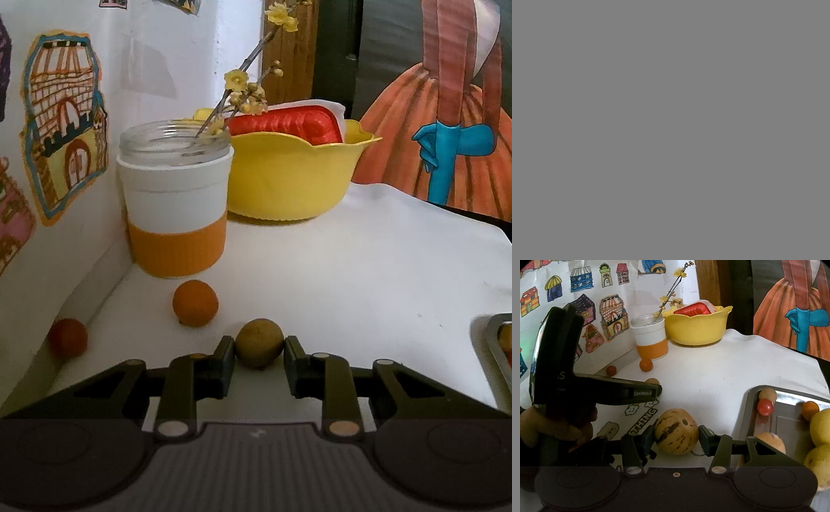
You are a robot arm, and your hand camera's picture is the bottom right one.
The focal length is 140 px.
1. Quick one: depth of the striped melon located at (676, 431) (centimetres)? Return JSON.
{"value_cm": 11.7}
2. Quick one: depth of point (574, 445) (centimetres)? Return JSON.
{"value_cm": 10.9}
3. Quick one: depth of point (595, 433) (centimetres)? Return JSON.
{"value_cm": 19.7}
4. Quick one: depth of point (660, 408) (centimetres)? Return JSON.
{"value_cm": 22.5}
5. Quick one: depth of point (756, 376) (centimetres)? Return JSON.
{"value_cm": 25.5}
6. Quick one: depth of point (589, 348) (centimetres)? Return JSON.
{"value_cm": 24.7}
